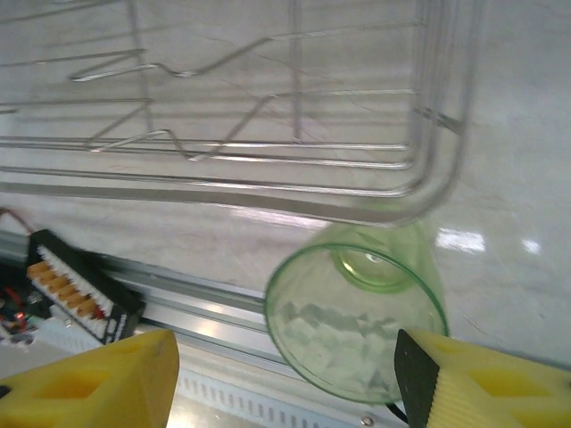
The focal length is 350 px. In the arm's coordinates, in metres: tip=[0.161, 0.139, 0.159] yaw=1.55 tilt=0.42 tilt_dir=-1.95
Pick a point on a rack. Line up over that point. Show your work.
Rack: at (409, 162)
Spot straight below the gripper: (375, 201)
Gap right in the picture ≈ 0.018 m
Gap up in the picture ≈ 0.026 m
Picture right, in the arm's axes = (cos(yaw), sin(yaw)) = (cos(1.55), sin(1.55)) = (0.021, 1.000)
Picture up, in the arm's axes = (-sin(yaw), cos(yaw)) = (-1.000, 0.021)
Move = gap right · picture right + gap up · picture up = 0.018 · (0.021, 1.000) + 0.026 · (-1.000, 0.021) = (-0.026, 0.019) m
Target = tip + move = (0.161, 0.139) + (-0.026, 0.019) = (0.135, 0.158) m
Distance to move = √((-0.026)² + 0.019²) = 0.032 m
Already lined up (within 0.02 m)? 0.032 ≥ 0.02, so no
